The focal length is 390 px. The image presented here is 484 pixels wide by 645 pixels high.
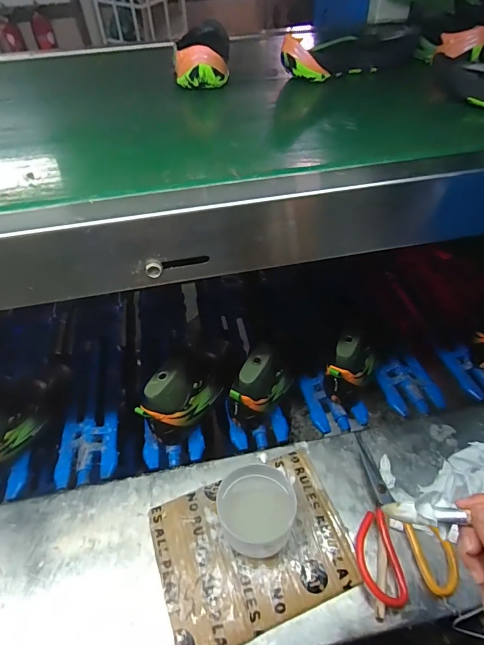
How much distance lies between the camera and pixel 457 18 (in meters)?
0.699

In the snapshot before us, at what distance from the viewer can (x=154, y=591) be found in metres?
0.466

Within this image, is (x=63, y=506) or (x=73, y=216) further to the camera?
(x=63, y=506)

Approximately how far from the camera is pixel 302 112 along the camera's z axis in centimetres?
61.2

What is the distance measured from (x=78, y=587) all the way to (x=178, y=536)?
0.131 metres

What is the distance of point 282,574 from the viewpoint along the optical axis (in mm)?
475

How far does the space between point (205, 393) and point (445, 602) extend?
0.417 meters

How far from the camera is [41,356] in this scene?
0.808 meters

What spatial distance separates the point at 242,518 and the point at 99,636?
20.6 cm

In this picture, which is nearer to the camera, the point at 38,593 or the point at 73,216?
the point at 73,216

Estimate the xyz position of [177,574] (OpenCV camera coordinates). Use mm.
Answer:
(-78, 307, 475)

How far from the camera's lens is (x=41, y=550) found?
1.668 ft

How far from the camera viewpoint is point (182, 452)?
2.112 ft

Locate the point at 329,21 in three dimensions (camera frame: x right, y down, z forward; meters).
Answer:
(0.235, -0.812, 1.051)

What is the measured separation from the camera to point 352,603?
45.7 centimetres

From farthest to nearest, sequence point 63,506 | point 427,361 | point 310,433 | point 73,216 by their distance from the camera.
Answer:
point 427,361
point 310,433
point 63,506
point 73,216

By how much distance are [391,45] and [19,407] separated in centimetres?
84.6

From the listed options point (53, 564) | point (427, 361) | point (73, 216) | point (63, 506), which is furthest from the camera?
point (427, 361)

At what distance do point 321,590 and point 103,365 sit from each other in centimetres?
53.4

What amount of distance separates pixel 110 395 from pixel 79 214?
0.453 metres

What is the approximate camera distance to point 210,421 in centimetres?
108.7

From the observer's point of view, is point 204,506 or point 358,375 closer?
point 204,506

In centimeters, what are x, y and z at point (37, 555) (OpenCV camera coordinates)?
(-26.5, 30.2, 50.5)
